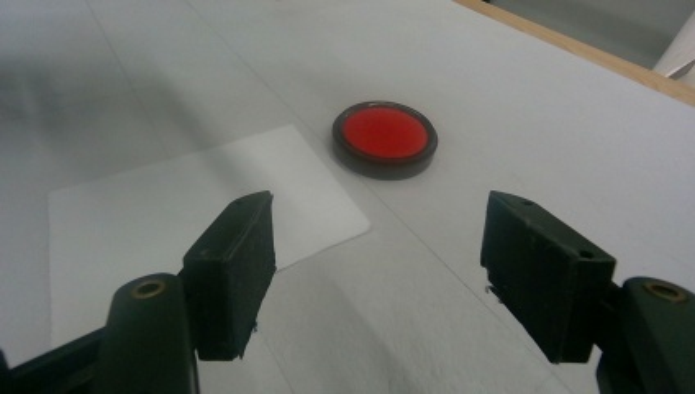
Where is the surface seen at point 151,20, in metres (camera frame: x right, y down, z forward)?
(-0.196, -0.176, 0.355)

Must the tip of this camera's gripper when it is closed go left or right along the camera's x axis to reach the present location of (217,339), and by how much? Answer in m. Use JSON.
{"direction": "left", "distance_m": 0.034}

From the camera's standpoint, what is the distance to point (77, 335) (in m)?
0.145

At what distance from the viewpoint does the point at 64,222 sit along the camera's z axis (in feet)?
0.602

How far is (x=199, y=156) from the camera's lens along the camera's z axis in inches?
8.77

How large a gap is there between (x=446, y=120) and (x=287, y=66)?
0.144 meters

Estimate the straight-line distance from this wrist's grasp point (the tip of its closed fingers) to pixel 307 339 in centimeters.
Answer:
7.0

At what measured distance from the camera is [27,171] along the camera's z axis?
206mm

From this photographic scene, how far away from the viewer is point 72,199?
19.4 centimetres

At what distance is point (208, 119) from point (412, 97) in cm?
15.6

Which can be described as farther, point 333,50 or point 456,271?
point 333,50

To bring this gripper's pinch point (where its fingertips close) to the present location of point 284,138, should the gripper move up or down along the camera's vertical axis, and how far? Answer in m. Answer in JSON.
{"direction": "up", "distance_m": 0.045}

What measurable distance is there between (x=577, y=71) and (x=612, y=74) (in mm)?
31

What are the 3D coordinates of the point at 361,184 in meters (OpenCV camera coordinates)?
(0.009, -0.007, 0.214)

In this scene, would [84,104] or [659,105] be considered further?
[659,105]

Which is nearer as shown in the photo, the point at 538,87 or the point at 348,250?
the point at 348,250

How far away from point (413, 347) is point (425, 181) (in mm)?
103

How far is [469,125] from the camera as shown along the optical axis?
263mm

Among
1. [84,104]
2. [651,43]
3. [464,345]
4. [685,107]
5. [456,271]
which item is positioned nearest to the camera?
[464,345]

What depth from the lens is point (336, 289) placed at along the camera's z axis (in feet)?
0.545

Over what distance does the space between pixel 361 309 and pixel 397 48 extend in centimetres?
27.2

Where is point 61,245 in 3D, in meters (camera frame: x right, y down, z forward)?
(-0.140, 0.024, 0.174)

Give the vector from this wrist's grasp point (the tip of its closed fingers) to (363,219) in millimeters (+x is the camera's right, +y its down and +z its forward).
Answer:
(0, 6, 83)

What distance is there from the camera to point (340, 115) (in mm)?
241

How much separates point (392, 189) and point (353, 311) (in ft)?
0.265

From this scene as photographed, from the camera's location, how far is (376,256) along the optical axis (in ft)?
0.589

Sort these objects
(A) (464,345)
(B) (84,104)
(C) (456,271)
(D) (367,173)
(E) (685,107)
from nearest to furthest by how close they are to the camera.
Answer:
(A) (464,345) < (C) (456,271) < (D) (367,173) < (B) (84,104) < (E) (685,107)
